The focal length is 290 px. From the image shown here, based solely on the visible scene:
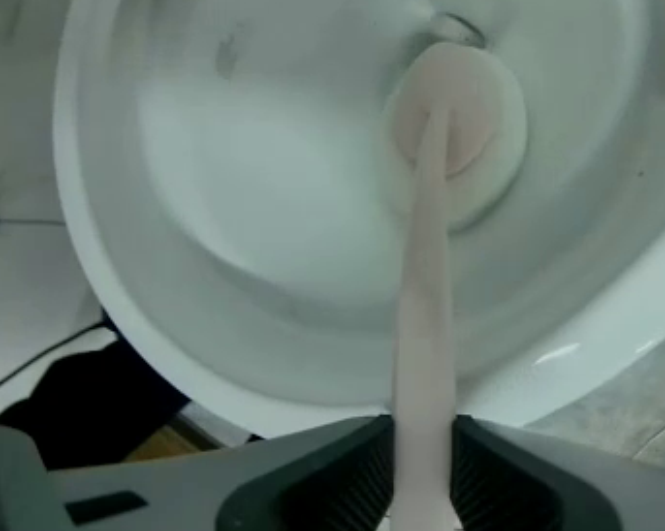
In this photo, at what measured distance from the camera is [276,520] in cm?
5.3

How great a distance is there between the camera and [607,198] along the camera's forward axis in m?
0.094

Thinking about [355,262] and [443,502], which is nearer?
[443,502]

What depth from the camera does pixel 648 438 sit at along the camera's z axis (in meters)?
0.381

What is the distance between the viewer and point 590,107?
0.105 m

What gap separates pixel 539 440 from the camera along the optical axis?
0.210ft

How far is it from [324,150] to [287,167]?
3.3 cm

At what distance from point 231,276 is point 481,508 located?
0.202 meters

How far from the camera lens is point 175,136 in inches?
8.52

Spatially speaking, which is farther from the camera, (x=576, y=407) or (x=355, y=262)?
(x=576, y=407)

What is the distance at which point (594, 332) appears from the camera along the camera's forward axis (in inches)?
2.66

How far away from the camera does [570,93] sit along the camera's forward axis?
11.7cm

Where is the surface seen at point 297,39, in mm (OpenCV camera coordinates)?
(-39, -182, 214)

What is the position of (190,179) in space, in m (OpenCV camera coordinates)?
(-0.110, -0.064, 0.224)

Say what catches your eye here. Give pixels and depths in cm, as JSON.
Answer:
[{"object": "pale pink toilet brush", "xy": [427, 272], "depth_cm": 11.6}, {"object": "white toilet bowl", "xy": [295, 194], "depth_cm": 22.9}]

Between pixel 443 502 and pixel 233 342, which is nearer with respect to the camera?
pixel 443 502

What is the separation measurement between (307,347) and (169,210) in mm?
147

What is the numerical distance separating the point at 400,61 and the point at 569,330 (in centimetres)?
28.8
